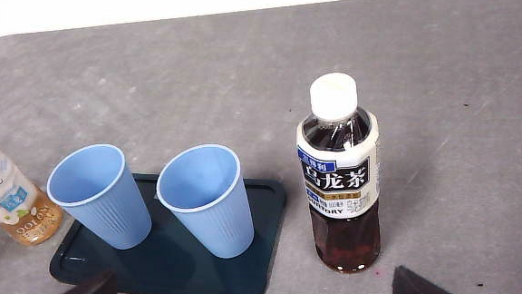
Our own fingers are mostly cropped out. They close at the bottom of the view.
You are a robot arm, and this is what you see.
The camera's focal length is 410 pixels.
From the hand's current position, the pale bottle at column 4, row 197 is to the left.
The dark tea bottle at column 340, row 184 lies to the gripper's right.
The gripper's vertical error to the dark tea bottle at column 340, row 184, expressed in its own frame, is 0.04m down.
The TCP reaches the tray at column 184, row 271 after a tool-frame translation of 0.08m left, 0.18m down and 0.27m forward.
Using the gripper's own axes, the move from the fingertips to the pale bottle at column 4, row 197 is 0.27m left, 0.10m down and 0.31m forward.
